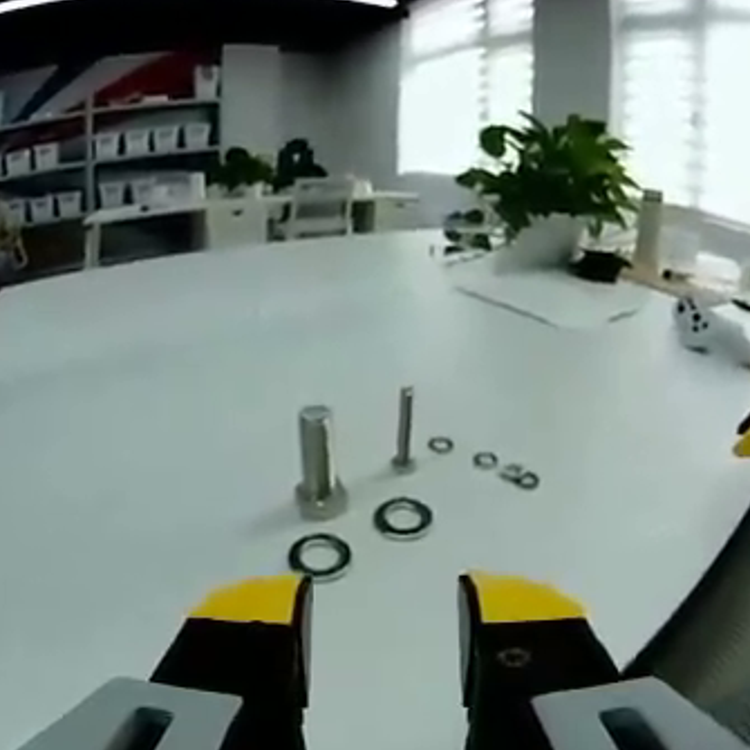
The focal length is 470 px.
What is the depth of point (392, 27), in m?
4.033
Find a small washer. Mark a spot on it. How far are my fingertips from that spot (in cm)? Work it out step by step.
Where the fingertips would meet: pixel (366, 550), depth ≈ 12.4 cm
Small washer: pixel (390, 507), depth ≈ 28.6 cm
Forward = object depth − fingertip depth = 28.6 − 12.4 = 16.2 cm
Right of the fingertips ≈ 1.2 cm
Down from the fingertips ≈ 3.6 cm
Total distance = √(forward² + right² + down²) = √(16.2² + 1.2² + 3.6²) = 16.6 cm
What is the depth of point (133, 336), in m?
0.552
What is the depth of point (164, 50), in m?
4.125
